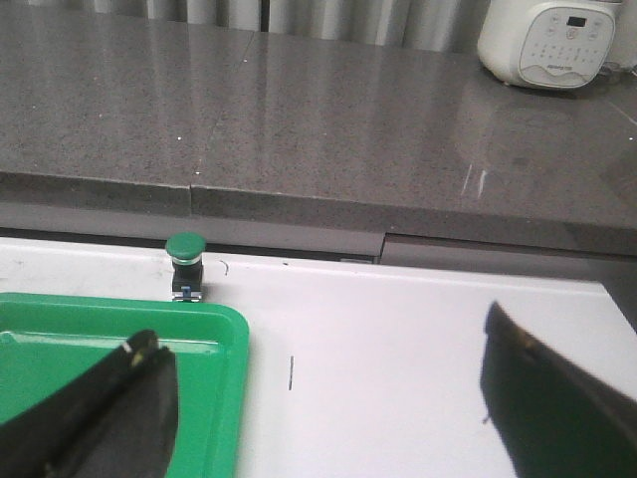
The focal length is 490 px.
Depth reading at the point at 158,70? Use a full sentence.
Seen from the camera, the point at 158,70 lies at a depth of 78.6 centimetres.
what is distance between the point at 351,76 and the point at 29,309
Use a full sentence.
In the real scene, the point at 351,76 and the point at 29,309 are separated by 62.9 centimetres, point to point.
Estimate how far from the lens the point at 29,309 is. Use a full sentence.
Measured from the camera, the point at 29,309 is 46.1 centimetres away.
